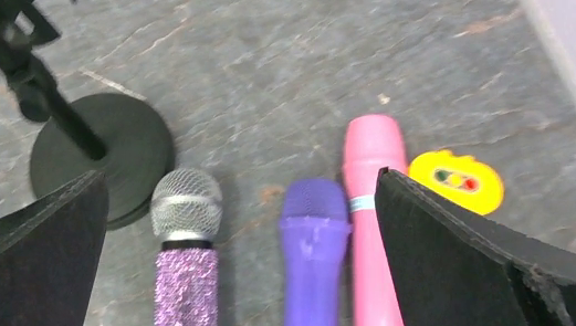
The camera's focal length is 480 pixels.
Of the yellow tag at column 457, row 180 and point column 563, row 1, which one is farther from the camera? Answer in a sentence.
Looking at point column 563, row 1 and the yellow tag at column 457, row 180, the one further back is point column 563, row 1.
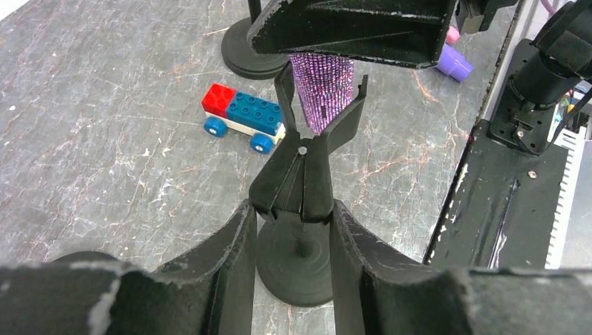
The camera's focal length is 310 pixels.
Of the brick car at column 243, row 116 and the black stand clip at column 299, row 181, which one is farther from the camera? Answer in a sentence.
Looking at the black stand clip at column 299, row 181 and the brick car at column 243, row 116, the one further back is the brick car.
